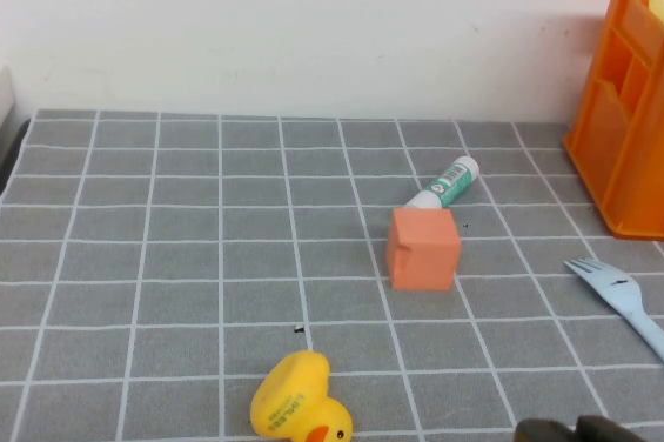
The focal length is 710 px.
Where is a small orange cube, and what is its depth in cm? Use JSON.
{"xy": [423, 252], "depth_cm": 42.4}
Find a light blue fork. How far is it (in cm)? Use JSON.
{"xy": [611, 282], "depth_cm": 44.8}
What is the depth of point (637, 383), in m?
0.390
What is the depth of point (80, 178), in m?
0.522
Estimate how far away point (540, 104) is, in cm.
61.8
